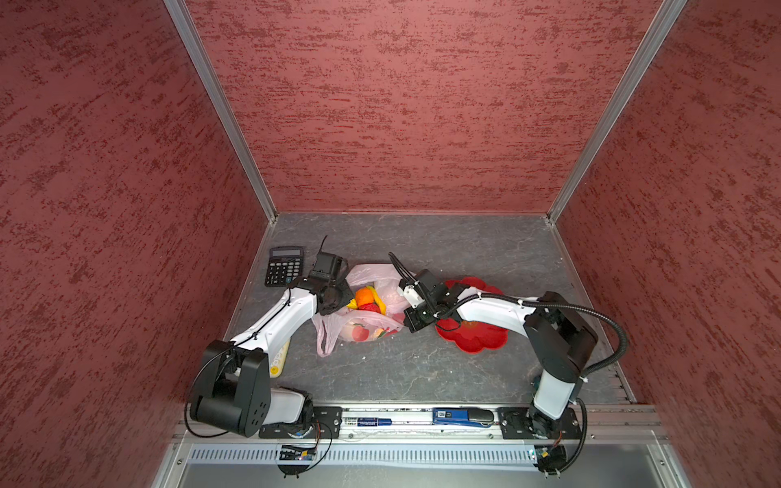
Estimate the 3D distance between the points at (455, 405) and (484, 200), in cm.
77.0
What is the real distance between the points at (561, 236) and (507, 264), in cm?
33.3
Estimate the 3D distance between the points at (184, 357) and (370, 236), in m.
0.682
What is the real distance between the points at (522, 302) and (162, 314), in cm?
79.9
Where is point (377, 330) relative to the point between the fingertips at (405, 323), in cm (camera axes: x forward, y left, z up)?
-1.8, 8.3, -1.6
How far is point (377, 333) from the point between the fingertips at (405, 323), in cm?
8.9
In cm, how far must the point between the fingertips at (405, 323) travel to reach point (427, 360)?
12.5
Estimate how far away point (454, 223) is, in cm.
121.1
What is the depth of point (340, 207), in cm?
124.7
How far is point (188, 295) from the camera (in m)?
0.782
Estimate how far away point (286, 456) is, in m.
0.734
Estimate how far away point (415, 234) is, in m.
1.179
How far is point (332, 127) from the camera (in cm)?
97.1
